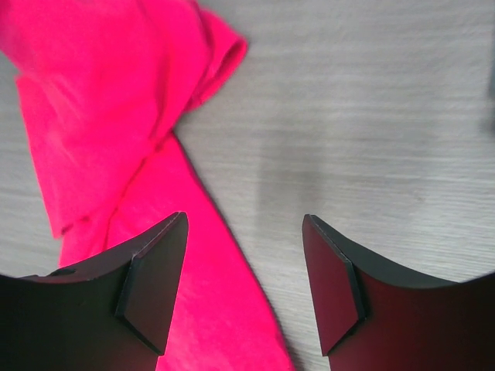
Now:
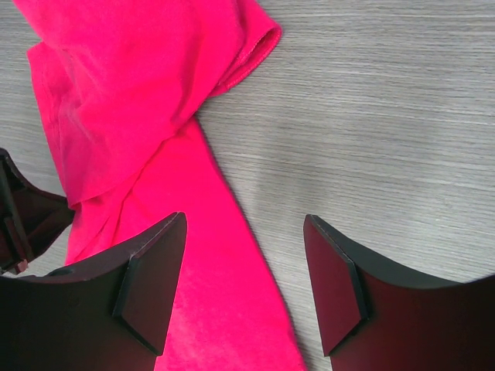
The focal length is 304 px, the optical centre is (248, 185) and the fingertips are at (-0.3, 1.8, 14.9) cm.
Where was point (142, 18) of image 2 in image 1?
[111, 44]
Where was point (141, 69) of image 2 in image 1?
[114, 91]
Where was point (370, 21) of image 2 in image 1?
[335, 28]
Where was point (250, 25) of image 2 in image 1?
[215, 40]
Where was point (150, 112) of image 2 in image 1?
[127, 131]
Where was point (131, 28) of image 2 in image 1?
[101, 55]
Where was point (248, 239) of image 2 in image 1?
[232, 246]
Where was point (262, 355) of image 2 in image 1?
[252, 361]
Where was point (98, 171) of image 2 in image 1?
[84, 192]
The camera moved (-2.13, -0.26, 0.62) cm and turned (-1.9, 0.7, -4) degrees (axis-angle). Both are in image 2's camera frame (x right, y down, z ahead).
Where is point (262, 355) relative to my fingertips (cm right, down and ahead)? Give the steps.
Match in image 1: (252, 361)
Lens distortion: small
With the camera's turn undone = (252, 361) rotated by (1.9, -0.7, 4) degrees = (237, 348)
Disparity in x = 237 - 262 = -25 px
Pixels from centre = 237 - 248 = -11 px
Depth = (focal length · move right - pixels from centre · move ahead) / disparity = (304 · (-2.13) - (-11) · 0.62) / (-25) = (-647.52 - (-6.82)) / (-25) = -640.7 / (-25) = 25.6 cm
Right of the camera ≈ 1.1 cm
Down from the camera ≈ 14.5 cm
Offset = (right, down, depth) - fingertips = (1.1, 14.5, 25.6) - (-0.3, 1.8, 14.9) = (1.4, 12.7, 10.7) cm
Is that point where the fingertips would close? no
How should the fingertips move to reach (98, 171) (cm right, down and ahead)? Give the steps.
Match in image 1: (84, 192)
Lens distortion: small
With the camera's turn undone = (84, 192) rotated by (1.9, -0.7, 4) degrees = (79, 170)
Disparity in x = 79 - 98 = -19 px
Pixels from centre = 79 - 248 = -169 px
Depth = (focal length · move right - pixels from centre · move ahead) / disparity = (304 · (-2.13) - (-169) · 0.62) / (-19) = (-647.52 - (-104.78)) / (-19) = -542.74 / (-19) = 28.6 cm
Right of the camera = (x - centre x) · depth / focal length = (98 - 248) · 28.6 / 304 = -14.1 cm
Down from the camera = (y - centre y) · depth / focal length = (171 - 185) · 28.6 / 304 = -1.3 cm
Offset = (right, down, depth) - fingertips = (-14.1, -1.3, 28.6) - (-0.3, 1.8, 14.9) = (-13.8, -3.1, 13.7) cm
Is that point where the fingertips would close? no
